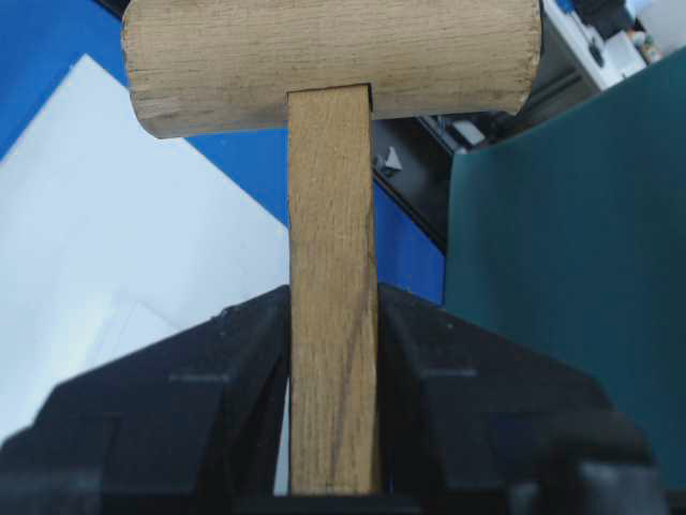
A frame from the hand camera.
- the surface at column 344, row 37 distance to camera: 15.2 centimetres
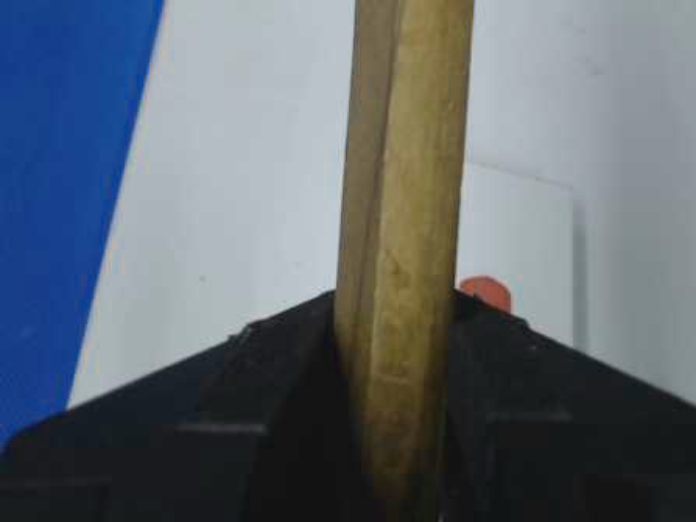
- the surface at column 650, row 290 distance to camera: 33.3 centimetres
